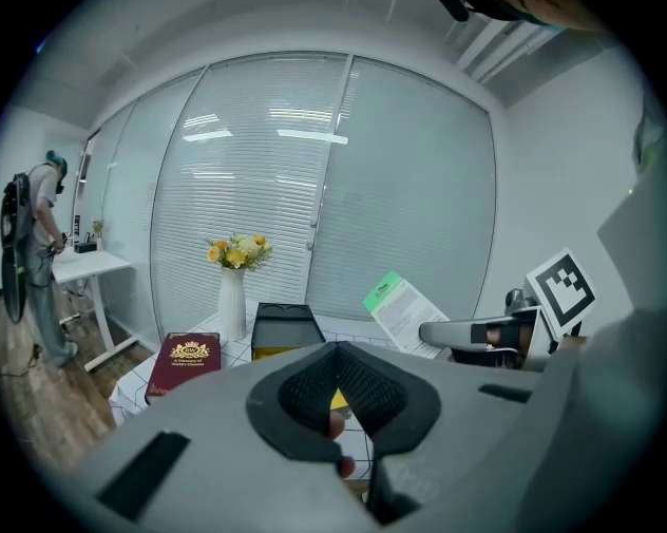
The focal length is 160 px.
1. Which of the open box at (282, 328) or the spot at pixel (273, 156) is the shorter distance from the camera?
open box at (282, 328)
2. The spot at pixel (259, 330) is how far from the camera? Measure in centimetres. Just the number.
43.6
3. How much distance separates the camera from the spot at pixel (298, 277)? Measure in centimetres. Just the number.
76.4
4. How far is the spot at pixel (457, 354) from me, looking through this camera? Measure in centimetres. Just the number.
13.8
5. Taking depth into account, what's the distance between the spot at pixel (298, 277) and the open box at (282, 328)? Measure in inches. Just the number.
12.8
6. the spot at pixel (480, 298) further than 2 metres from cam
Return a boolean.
false
